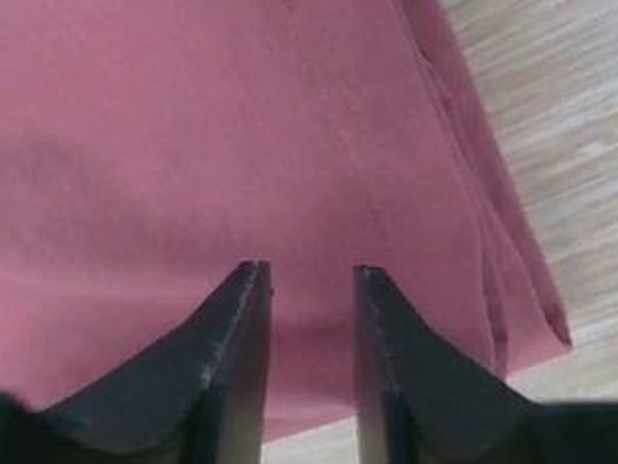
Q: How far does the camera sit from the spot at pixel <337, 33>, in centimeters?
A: Approximately 18.7 cm.
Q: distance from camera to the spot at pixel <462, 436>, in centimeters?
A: About 7.0 cm from the camera.
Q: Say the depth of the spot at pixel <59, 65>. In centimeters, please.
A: Roughly 21.3 cm.
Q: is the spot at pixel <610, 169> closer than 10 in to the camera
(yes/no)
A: yes
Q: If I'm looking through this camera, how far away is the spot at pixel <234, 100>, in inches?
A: That's 7.9 in.
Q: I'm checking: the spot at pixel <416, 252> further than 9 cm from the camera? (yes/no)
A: yes
